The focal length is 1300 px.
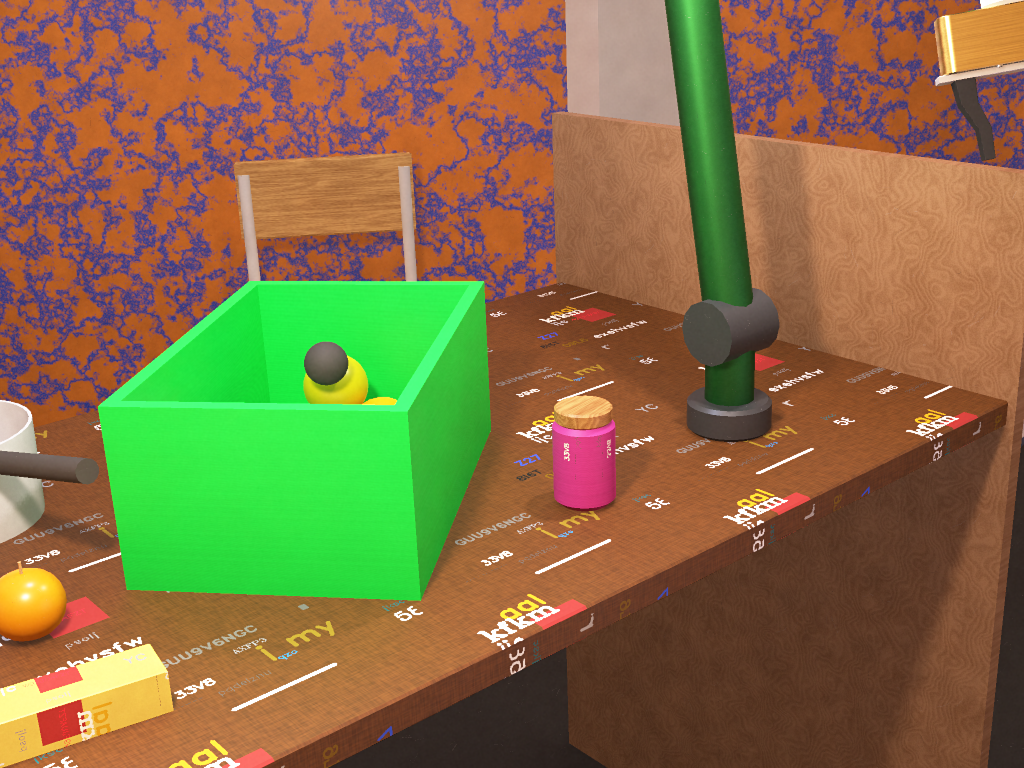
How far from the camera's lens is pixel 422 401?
3.553 feet

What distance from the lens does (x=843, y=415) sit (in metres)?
1.438

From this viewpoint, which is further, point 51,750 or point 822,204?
point 822,204

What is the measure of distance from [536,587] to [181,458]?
1.034 ft

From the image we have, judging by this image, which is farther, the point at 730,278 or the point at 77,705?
the point at 730,278

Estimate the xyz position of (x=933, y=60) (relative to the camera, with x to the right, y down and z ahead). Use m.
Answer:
(1.117, -0.857, 3.441)

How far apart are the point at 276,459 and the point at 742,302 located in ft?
1.774

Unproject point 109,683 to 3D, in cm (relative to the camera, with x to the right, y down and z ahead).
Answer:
(-28.6, 21.3, 92.2)

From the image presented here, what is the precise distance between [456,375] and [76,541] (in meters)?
0.388

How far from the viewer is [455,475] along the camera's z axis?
4.046 ft

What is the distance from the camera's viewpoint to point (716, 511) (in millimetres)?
1224

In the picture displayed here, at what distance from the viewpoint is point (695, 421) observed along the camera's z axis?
1.392 m

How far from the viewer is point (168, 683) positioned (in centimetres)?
93.8

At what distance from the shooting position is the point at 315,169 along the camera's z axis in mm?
3087

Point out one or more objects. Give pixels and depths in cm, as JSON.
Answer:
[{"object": "ball", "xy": [326, 363], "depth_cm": 127.6}]

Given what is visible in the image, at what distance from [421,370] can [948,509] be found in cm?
76.2

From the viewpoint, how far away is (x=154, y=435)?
1.068 m

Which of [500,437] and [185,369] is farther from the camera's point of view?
[500,437]
